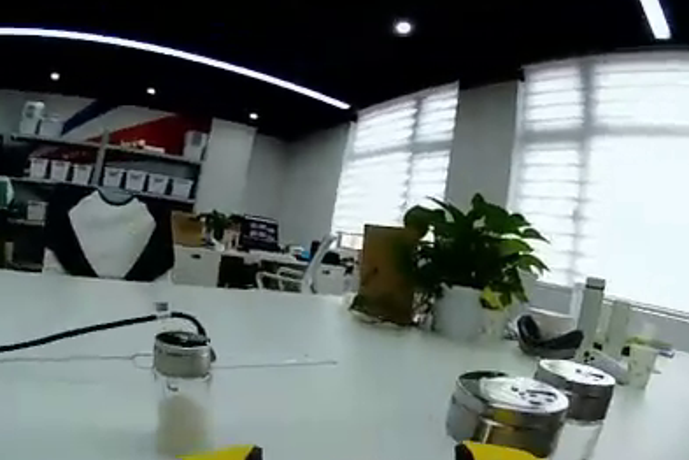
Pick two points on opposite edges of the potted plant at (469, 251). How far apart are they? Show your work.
Real size ≈ 31.6 cm
Edges: (419, 293), (517, 213)
Size in pixels = √((517 − 419)² + (293 − 213)²) = 127 px
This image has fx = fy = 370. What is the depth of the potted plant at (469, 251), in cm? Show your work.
Distance = focal length × real size ÷ size in pixels = 370 × 31.6 ÷ 127 = 92.1 cm
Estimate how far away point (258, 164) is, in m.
5.127
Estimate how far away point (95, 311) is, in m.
0.518
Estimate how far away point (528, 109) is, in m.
2.420
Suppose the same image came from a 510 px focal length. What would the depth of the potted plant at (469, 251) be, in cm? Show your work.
Distance = focal length × real size ÷ size in pixels = 510 × 31.6 ÷ 127 = 126.9 cm
